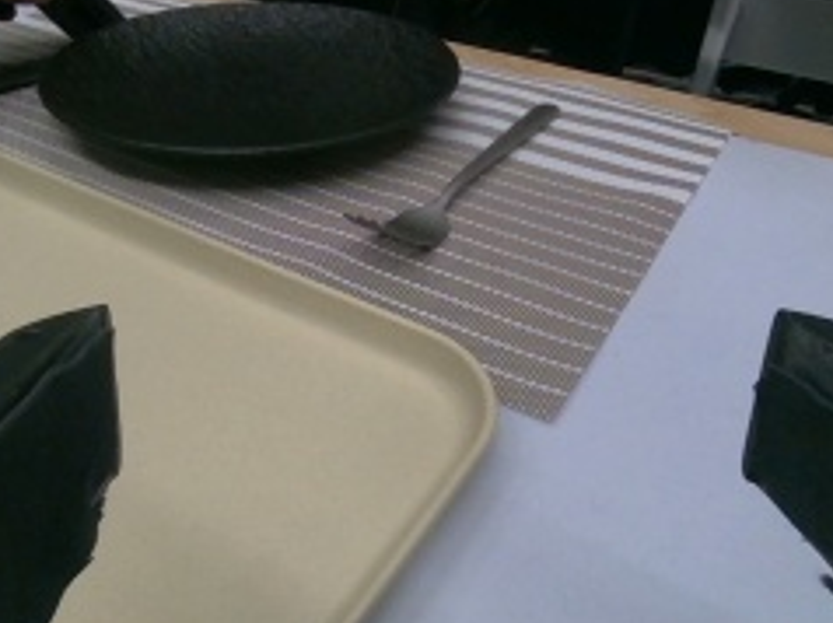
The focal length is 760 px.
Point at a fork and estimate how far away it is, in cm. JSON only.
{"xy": [414, 229], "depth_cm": 29.8}
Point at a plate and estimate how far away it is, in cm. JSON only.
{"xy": [239, 78], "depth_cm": 40.6}
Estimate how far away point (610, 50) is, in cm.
169.1
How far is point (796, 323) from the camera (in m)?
0.083
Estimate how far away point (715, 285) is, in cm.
27.6
